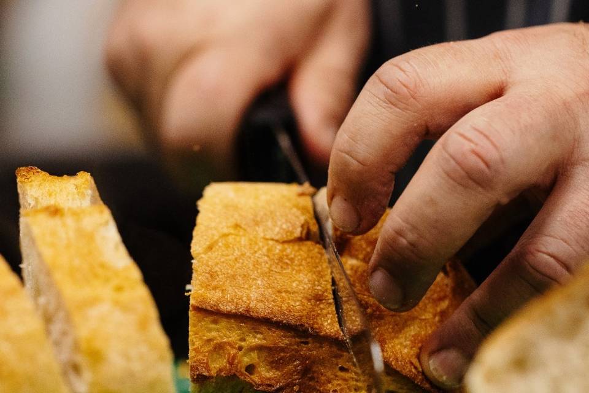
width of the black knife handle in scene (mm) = 33
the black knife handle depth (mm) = 434
